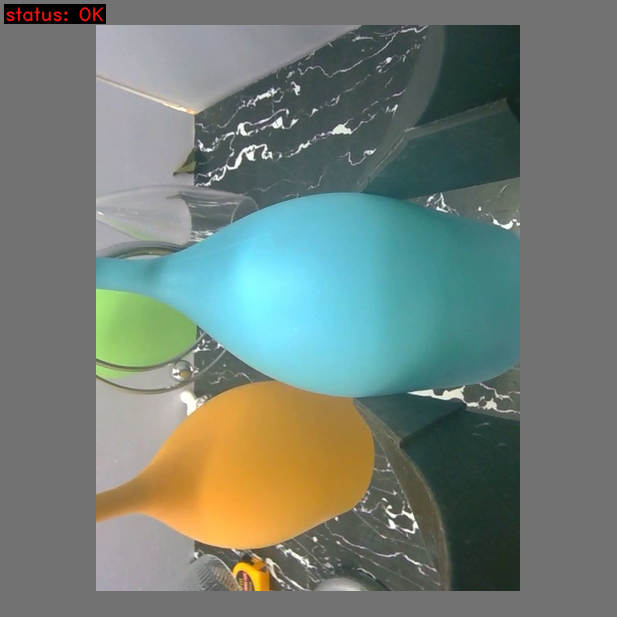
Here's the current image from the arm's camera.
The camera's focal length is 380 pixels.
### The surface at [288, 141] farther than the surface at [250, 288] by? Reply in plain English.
The surface at [288, 141] sits deeper in the scene than the surface at [250, 288], by 384 mm.

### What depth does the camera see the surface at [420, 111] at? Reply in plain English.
From the lens, the surface at [420, 111] is about 72 mm away.

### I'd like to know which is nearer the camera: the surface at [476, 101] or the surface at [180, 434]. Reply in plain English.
Comparing the surface at [476, 101] and the surface at [180, 434], the smaller distance from the camera belongs to the surface at [476, 101].

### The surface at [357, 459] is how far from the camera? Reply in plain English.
In this image, the depth of the surface at [357, 459] is roughly 199 mm.

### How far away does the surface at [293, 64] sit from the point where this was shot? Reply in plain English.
The surface at [293, 64] has a depth from the camera of 477 mm.

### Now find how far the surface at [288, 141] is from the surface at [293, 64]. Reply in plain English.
As the crow flies, the surface at [293, 64] to the surface at [288, 141] is 99 mm.

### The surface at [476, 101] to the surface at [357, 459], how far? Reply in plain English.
The surface at [476, 101] and the surface at [357, 459] are 176 mm apart.

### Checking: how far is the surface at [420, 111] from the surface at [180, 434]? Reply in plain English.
The distance from the surface at [420, 111] to the surface at [180, 434] is 156 mm.

